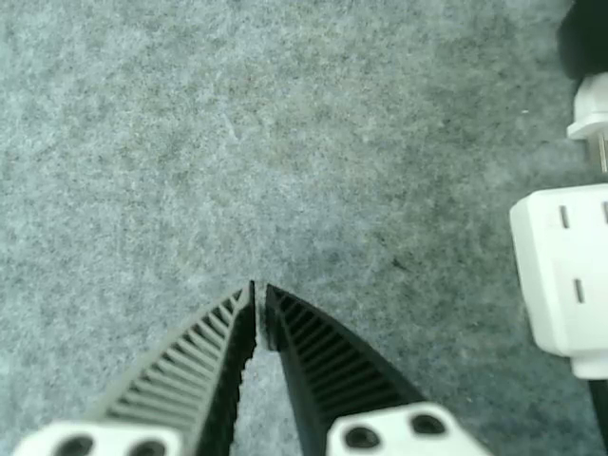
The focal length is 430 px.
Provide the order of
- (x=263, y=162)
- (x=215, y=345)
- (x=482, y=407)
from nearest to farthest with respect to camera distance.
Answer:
(x=215, y=345)
(x=482, y=407)
(x=263, y=162)

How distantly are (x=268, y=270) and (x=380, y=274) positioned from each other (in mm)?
40

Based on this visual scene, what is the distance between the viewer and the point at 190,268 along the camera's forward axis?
160 mm

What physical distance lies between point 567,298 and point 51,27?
0.22 m

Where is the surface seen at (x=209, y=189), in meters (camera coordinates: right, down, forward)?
(-0.035, -0.015, 0.164)

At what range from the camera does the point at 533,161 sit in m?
0.15

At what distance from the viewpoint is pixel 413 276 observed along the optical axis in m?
0.15

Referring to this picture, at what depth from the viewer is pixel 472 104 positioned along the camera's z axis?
156 millimetres

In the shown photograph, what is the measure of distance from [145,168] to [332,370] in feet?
0.38

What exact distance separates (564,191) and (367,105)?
0.07 meters

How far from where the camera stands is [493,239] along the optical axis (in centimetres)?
14.8

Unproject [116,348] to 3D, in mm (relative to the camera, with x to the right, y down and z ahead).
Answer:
(-69, 44, 159)

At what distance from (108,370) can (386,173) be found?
125mm

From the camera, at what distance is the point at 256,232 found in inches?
6.27

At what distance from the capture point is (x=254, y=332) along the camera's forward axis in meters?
0.12

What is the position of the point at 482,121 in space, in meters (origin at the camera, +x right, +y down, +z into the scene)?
(0.064, -0.038, 0.154)

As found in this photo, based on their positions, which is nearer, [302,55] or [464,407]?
[464,407]

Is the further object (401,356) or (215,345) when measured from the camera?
(401,356)

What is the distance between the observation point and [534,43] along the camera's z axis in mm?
156

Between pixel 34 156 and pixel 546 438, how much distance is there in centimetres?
21.4

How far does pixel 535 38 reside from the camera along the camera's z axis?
6.14 inches

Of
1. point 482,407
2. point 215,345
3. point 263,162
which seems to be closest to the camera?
point 215,345

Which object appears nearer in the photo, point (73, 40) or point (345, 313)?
point (345, 313)
